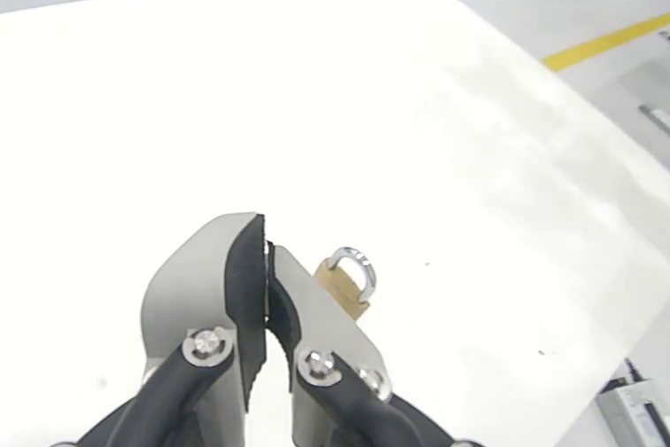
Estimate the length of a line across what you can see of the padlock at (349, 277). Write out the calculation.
Real span ≈ 3.9 cm
Opposite edges: (329, 256), (370, 299)
Span in pixels = sqrt((370 - 329)^2 + (299 - 256)^2) = 59 px
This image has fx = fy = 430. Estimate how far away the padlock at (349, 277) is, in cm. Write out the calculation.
Depth = focal length * real span / span in pixels = 430 * 3.9 / 59 = 28.4 cm
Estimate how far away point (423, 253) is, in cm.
35.7
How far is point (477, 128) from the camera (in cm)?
46.7
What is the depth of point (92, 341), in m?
0.261
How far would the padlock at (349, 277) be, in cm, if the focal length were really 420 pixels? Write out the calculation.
Depth = focal length * real span / span in pixels = 420 * 3.9 / 59 = 27.8 cm
